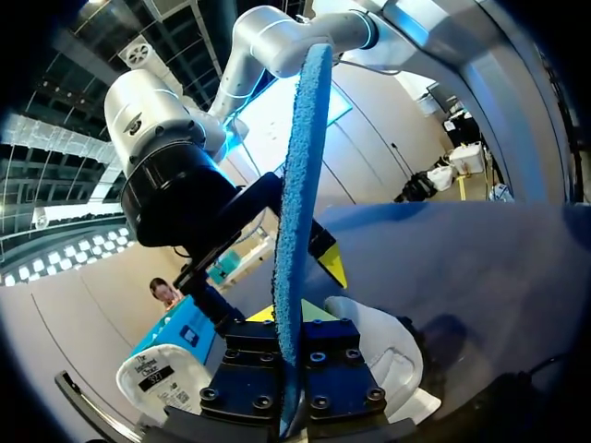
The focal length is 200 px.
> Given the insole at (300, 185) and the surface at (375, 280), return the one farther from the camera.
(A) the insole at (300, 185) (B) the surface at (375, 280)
(B) the surface at (375, 280)
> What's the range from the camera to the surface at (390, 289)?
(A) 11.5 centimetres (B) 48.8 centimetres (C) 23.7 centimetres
(C) 23.7 centimetres
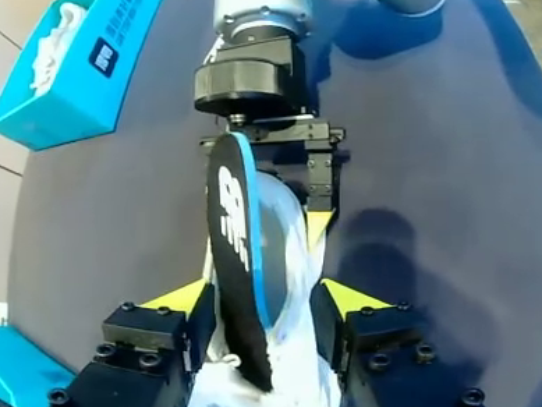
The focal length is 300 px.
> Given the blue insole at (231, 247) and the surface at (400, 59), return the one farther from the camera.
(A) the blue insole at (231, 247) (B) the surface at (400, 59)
(B) the surface at (400, 59)
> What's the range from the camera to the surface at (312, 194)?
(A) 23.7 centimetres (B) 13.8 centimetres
(A) 23.7 centimetres
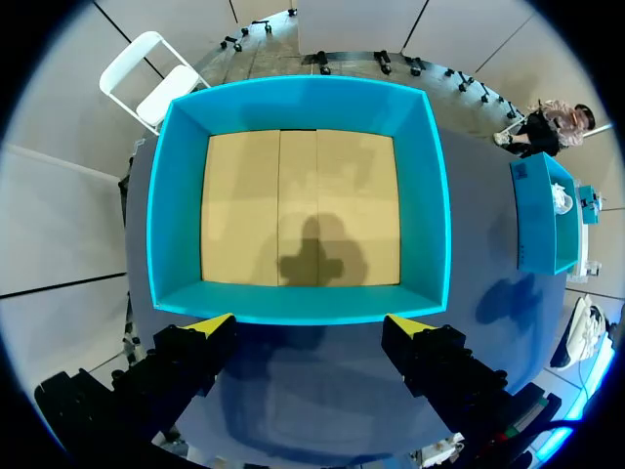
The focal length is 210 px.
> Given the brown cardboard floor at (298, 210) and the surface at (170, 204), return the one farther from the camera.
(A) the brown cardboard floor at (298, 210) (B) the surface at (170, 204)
(A) the brown cardboard floor at (298, 210)
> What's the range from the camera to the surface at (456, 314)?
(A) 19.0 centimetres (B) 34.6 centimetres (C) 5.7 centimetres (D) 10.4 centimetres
(B) 34.6 centimetres
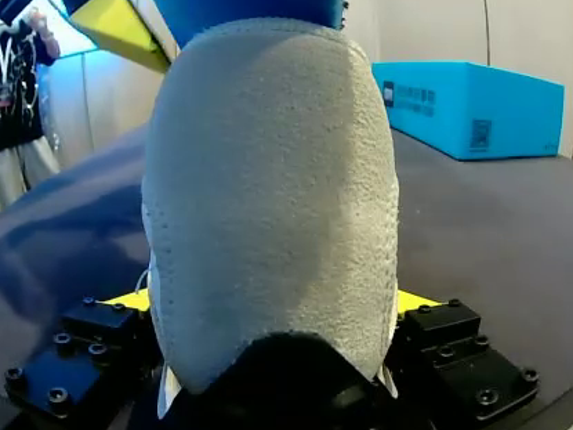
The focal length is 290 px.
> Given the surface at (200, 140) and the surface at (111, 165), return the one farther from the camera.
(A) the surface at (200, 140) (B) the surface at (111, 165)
(B) the surface at (111, 165)
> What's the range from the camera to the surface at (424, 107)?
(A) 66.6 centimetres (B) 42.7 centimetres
(B) 42.7 centimetres
